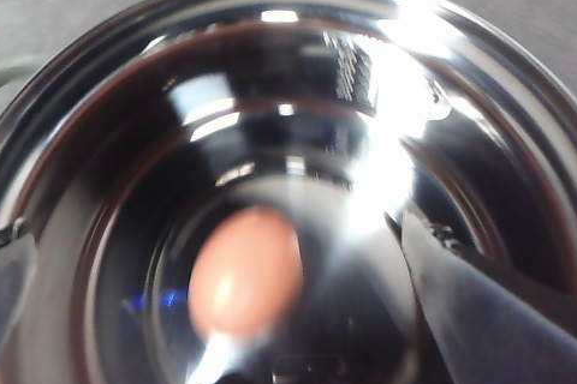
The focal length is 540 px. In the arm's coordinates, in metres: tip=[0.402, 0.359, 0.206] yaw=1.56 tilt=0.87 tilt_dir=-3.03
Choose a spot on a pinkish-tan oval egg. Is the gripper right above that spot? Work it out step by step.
Pinkish-tan oval egg: at (245, 271)
Where the gripper would land: (255, 309)
Gap right in the image ≈ -0.003 m
Gap up in the image ≈ 0.014 m
Image right, in the arm's axes = (cos(yaw), sin(yaw)) = (cos(1.56), sin(1.56)) = (0.011, 1.000)
Image up, in the arm's axes = (-sin(yaw), cos(yaw)) = (-1.000, 0.011)
Move = gap right * image right + gap up * image up = -0.003 * (0.011, 1.000) + 0.014 * (-1.000, 0.011) = (-0.014, -0.003) m
Goal = tip + move = (0.402, 0.359) + (-0.014, -0.003) = (0.388, 0.356) m
Distance to move = sqrt((-0.014)^2 + (-0.003)^2) = 0.014 m
Lined up (within 0.02 m)? 0.014 < 0.02, so yes
